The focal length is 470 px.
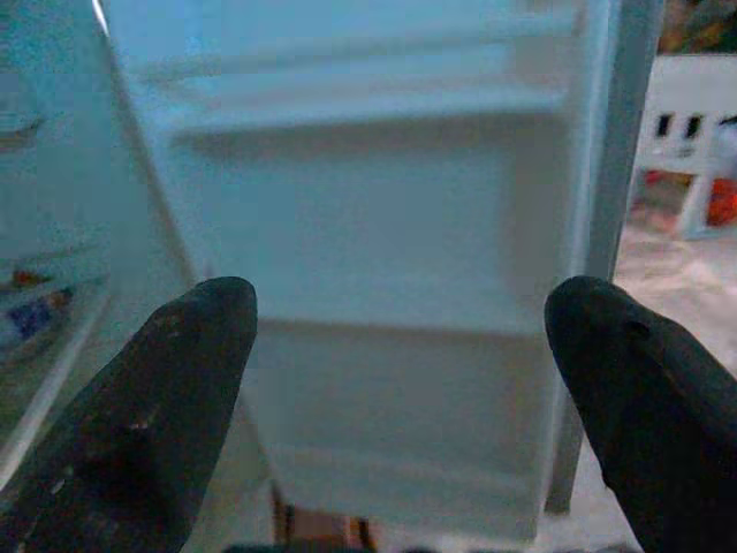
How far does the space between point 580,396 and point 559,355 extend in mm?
11

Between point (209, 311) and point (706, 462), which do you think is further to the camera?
point (209, 311)

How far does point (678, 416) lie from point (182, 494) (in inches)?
2.81

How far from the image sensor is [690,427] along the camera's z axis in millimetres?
62

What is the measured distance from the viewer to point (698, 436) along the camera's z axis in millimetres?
60

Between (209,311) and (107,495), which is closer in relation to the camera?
(107,495)

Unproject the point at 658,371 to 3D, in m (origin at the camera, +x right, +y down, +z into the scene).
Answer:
(0.042, 0.013, 0.068)

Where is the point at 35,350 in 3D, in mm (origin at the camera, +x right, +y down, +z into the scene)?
(-319, 67, 444)

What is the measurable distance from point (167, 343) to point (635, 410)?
0.072 m

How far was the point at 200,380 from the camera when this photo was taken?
73mm

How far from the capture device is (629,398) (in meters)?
0.074

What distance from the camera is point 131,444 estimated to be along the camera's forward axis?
59 millimetres

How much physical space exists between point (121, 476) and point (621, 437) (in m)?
0.074

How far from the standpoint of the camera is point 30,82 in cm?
39.1

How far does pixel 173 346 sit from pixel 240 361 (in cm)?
2.8

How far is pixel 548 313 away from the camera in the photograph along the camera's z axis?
0.347ft

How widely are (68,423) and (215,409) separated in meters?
0.024

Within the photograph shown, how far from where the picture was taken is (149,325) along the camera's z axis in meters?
0.076

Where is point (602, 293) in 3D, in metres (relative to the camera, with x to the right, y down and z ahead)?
(0.044, 0.003, 0.090)

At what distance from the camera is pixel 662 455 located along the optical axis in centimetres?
6.7
